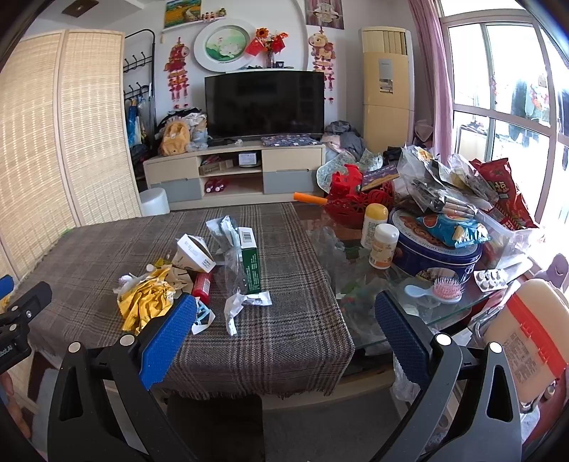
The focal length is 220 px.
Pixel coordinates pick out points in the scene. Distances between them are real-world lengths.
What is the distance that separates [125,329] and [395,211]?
0.607m

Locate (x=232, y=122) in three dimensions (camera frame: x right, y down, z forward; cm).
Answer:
(-46.1, -99.9, 174.5)

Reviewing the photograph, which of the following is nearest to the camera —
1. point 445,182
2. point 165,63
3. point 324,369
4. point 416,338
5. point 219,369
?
point 416,338

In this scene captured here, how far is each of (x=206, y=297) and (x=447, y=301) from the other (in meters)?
0.429

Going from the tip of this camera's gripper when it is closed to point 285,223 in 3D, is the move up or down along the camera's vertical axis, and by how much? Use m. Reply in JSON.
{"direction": "up", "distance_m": 0.065}

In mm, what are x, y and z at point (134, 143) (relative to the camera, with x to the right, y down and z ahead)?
(-1481, -890, 1667)

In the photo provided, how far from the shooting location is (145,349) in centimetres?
6.4

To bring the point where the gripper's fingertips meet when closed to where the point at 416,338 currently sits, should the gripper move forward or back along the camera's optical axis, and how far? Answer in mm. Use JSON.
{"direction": "back", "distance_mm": 63}

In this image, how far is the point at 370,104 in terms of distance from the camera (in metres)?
1.565

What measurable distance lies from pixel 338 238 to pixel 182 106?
2065mm

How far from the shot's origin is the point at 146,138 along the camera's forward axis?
5.561 feet

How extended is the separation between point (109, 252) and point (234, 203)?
1.299 meters

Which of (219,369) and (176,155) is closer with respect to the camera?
(219,369)

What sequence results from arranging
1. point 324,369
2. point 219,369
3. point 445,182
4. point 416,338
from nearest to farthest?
1. point 416,338
2. point 219,369
3. point 324,369
4. point 445,182

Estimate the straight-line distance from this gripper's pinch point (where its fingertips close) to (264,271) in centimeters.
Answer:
29.7

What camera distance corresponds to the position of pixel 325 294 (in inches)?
13.92

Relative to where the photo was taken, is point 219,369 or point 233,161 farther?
point 233,161

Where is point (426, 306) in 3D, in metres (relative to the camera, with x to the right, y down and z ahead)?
(0.253, 0.130, 0.314)

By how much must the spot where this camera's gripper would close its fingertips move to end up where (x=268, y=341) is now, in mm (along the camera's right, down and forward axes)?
(-23, 116, 153)

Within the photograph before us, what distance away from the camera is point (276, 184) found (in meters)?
1.678

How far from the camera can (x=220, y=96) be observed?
5.256 feet

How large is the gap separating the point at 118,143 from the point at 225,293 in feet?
4.022

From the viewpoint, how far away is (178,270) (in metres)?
0.359

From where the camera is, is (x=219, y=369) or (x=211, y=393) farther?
(x=211, y=393)

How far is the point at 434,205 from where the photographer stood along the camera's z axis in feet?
1.167

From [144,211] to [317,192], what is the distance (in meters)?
1.318

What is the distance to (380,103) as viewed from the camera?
1507 mm
